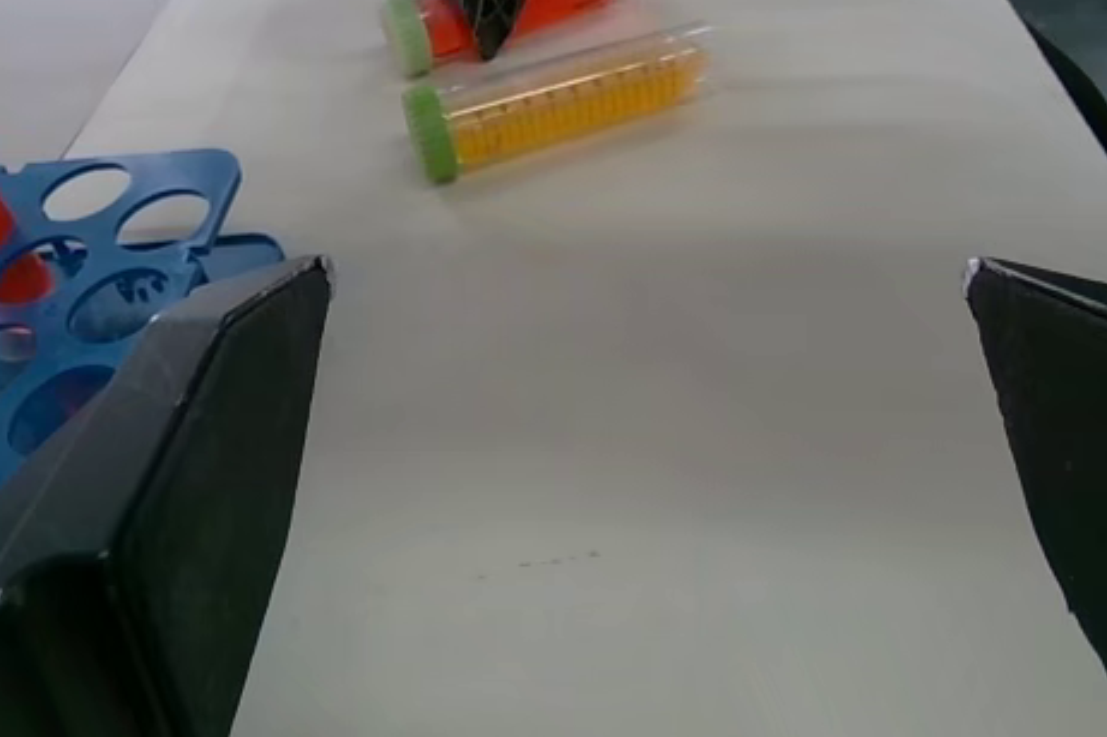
object width the yellow tube at (539, 106) (mm)	30
real length of the yellow tube at (539, 106) (mm)	117
the yellow tube at (539, 106) camera distance (mm)	355
